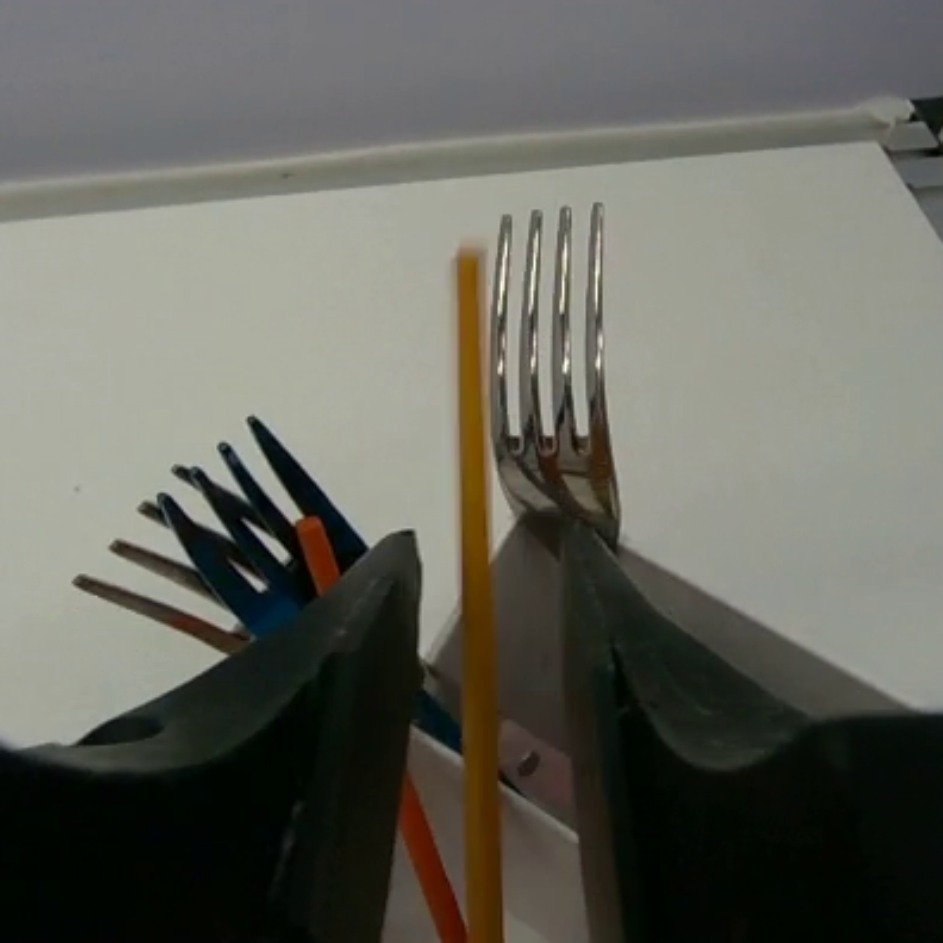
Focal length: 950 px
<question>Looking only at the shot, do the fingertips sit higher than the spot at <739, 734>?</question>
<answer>Yes.</answer>
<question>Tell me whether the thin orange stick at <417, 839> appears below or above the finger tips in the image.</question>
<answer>Below.</answer>
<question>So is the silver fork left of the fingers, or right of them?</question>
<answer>Right.</answer>
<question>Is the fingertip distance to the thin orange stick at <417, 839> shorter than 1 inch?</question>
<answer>No.</answer>
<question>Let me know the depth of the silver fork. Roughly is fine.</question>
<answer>7 inches.</answer>
